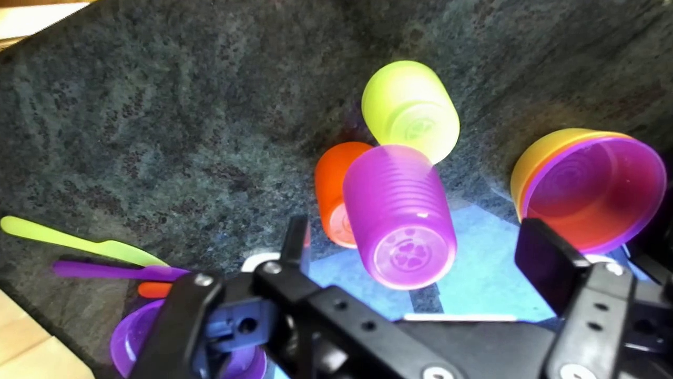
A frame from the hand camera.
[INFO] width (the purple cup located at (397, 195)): 0.06 metres
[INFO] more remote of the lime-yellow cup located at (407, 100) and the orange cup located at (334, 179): The orange cup
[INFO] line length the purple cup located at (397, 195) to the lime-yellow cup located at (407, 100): 0.08 metres
